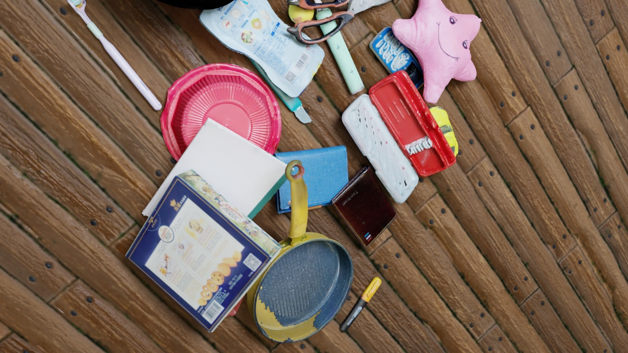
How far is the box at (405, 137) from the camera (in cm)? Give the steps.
Edges: (374, 84), (434, 174)
Actual size ≈ 18.9 cm
Size in pixels = √((434 - 374)² + (174 - 84)²) = 108 px
Focal length ≈ 450 px
Depth = focal length · actual size / size in pixels = 450 · 18.9 / 108 = 78.8 cm
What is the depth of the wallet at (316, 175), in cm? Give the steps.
Edges: (275, 155), (347, 155)
Actual size ≈ 12.4 cm
Size in pixels = 347 - 275 = 72 px
Depth = focal length · actual size / size in pixels = 450 · 12.4 / 72 = 77.5 cm
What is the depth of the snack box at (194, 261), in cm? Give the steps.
Edges: (153, 210), (247, 291)
Actual size ≈ 18.5 cm
Size in pixels = √((247 - 153)² + (291 - 210)²) = 124 px
Depth = focal length · actual size / size in pixels = 450 · 18.5 / 124 = 67.1 cm
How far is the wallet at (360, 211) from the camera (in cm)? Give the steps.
Edges: (348, 182), (383, 231)
Actual size ≈ 10.7 cm
Size in pixels = √((383 - 348)² + (231 - 182)²) = 60 px
Depth = focal length · actual size / size in pixels = 450 · 10.7 / 60 = 80.2 cm
